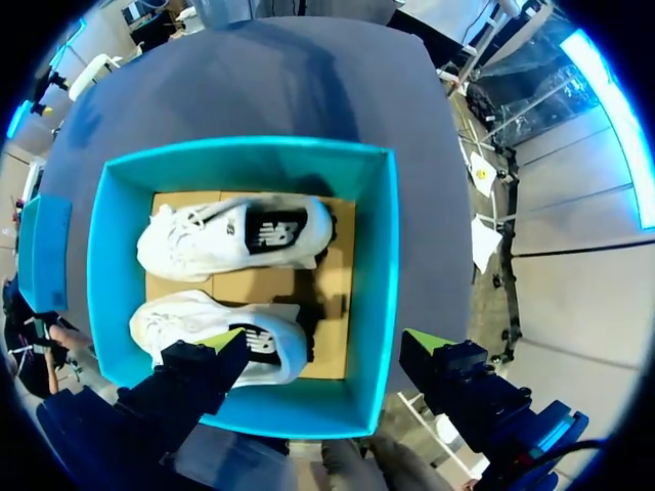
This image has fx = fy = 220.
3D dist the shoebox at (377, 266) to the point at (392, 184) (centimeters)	8
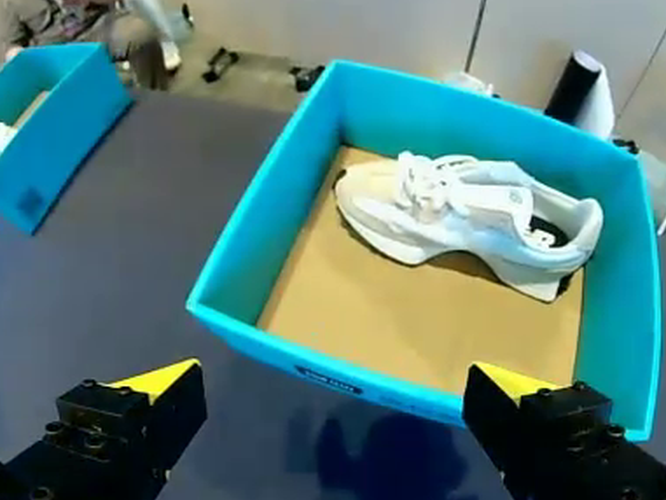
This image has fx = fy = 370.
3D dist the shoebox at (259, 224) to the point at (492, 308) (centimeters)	26
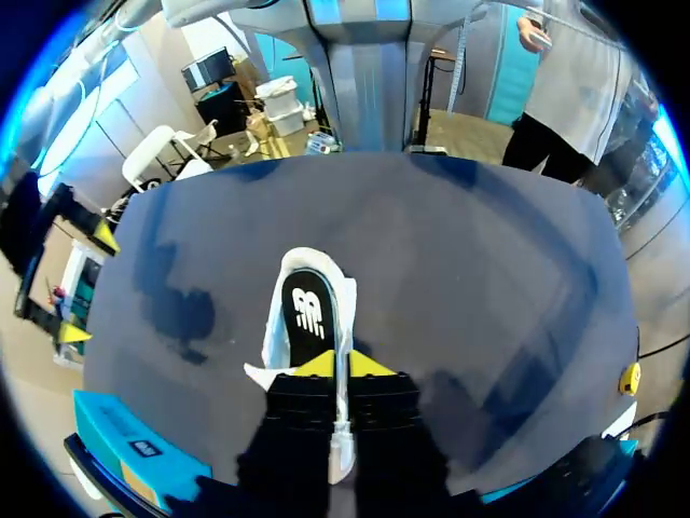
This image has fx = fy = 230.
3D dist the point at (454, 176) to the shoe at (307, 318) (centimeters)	38
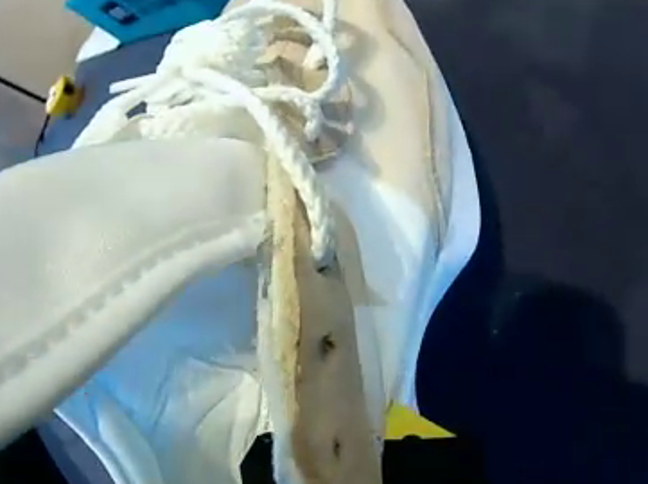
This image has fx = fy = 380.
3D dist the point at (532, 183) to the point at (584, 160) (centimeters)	4
